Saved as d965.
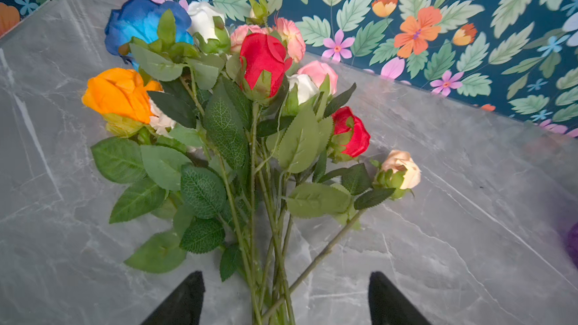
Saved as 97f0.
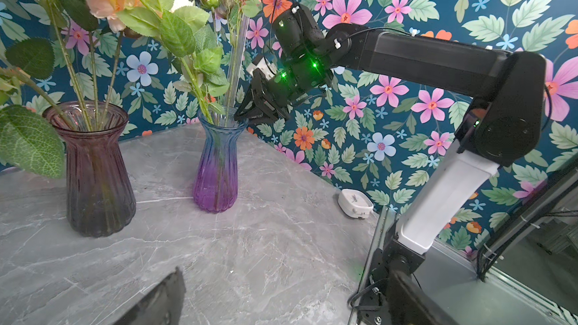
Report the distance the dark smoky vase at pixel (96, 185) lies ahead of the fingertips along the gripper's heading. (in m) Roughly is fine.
Approximately 0.25 meters.
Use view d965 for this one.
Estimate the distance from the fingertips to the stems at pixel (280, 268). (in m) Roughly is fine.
Approximately 0.10 meters.
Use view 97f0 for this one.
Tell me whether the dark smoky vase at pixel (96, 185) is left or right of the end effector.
Left.
